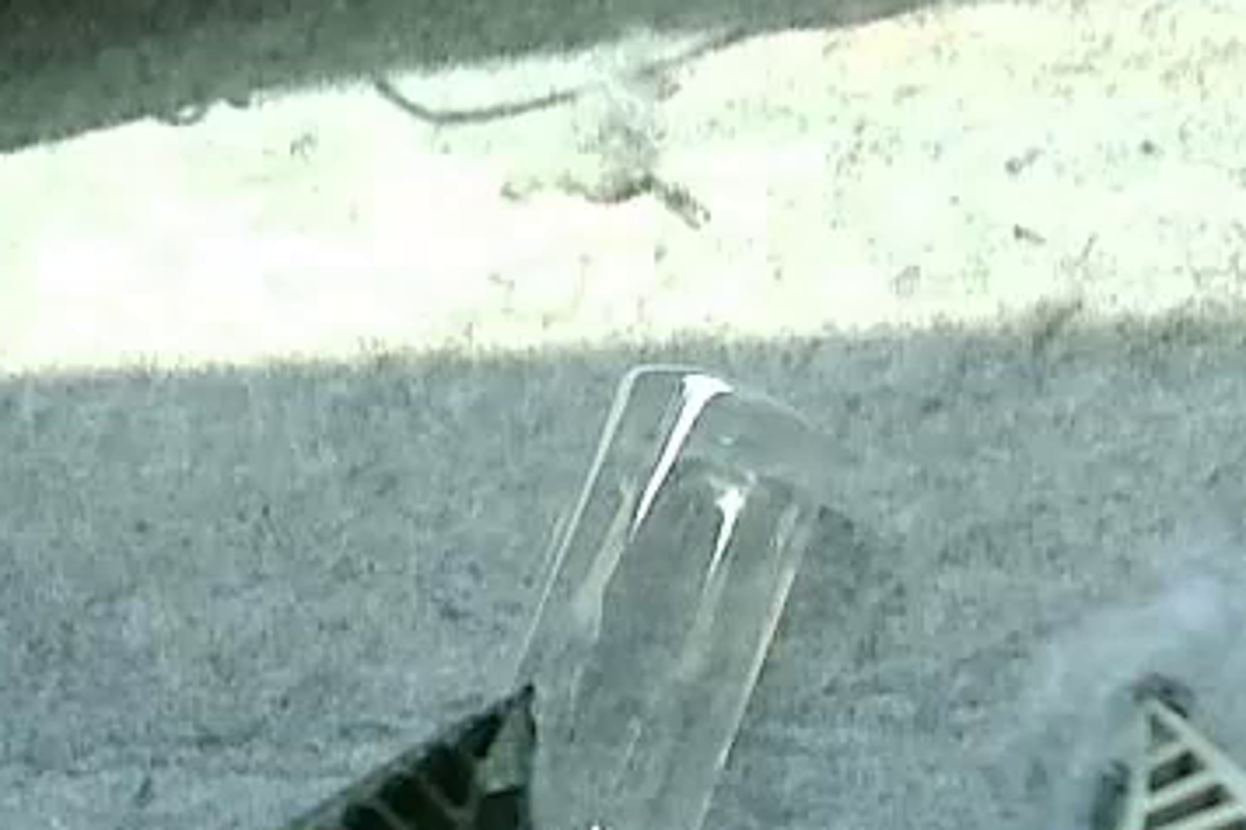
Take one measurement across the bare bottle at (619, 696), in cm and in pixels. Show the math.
True span ≈ 4.3 cm
Endpoints: (524, 661), (734, 739)
Apparent span = √((734 - 524)² + (739 - 661)²) = 224 px
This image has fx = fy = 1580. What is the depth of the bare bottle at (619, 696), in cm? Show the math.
Depth = focal length × true span / apparent span = 1580 × 4.3 / 224 = 30.3 cm
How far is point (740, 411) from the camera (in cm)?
31.0
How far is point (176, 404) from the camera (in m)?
0.34
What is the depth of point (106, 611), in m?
0.33
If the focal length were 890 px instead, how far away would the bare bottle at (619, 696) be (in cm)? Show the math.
Depth = focal length × true span / apparent span = 890 × 4.3 / 224 = 17.1 cm
